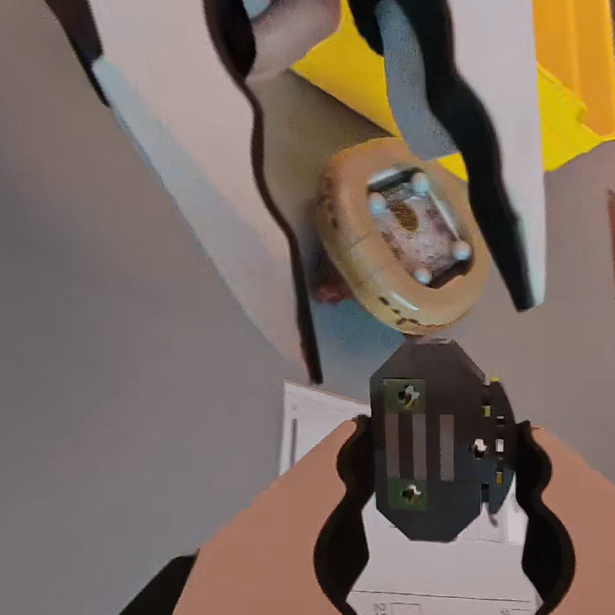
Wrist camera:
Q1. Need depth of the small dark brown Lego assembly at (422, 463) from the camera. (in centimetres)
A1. 13.8

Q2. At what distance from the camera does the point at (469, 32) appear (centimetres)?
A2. 14.0

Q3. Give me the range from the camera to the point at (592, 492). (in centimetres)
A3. 9.4

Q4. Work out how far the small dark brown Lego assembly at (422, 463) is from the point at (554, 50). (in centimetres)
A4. 41.9

